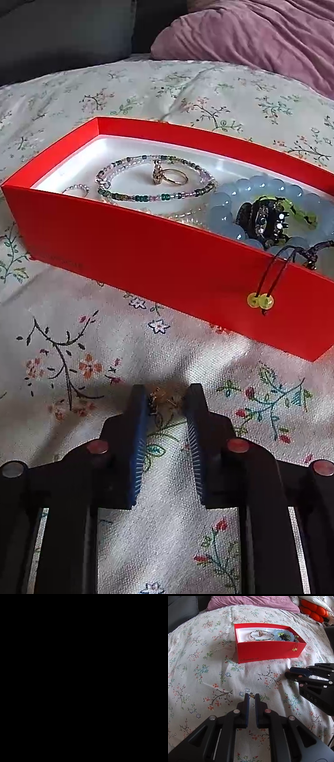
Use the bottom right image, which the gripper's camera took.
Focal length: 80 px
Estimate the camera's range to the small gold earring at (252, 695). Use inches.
5.5

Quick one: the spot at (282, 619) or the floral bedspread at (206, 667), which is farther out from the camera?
spot at (282, 619)

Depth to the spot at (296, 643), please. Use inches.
5.8

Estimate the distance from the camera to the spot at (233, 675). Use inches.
6.0

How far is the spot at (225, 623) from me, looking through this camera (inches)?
10.3

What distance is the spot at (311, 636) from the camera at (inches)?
10.7

